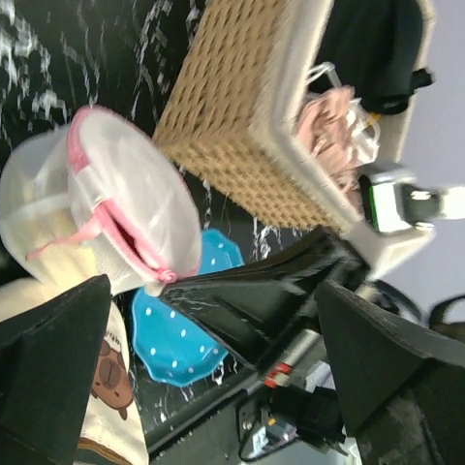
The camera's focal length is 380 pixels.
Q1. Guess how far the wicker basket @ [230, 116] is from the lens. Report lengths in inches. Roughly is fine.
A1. roughly 14 in

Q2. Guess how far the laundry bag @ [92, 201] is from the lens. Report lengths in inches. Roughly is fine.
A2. roughly 9 in

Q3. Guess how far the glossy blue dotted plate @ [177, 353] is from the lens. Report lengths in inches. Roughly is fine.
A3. roughly 19 in

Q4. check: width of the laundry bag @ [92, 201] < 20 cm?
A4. yes

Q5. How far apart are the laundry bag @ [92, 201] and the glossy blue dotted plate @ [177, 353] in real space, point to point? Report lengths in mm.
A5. roughly 301 mm

